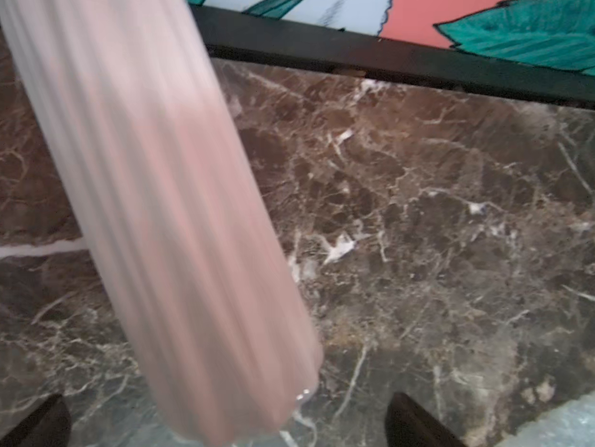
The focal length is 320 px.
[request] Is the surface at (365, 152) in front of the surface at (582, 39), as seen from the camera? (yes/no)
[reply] yes
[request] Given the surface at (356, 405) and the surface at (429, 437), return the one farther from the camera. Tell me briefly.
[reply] The surface at (356, 405), by depth.
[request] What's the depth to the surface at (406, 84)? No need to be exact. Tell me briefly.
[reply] Roughly 21 centimetres from the viewpoint.
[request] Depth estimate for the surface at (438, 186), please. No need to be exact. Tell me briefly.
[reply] It's about 20 centimetres away.
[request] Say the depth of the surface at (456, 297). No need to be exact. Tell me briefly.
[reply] Approximately 20 centimetres.
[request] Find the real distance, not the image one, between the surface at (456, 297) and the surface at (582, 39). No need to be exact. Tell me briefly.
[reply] Around 19 centimetres.
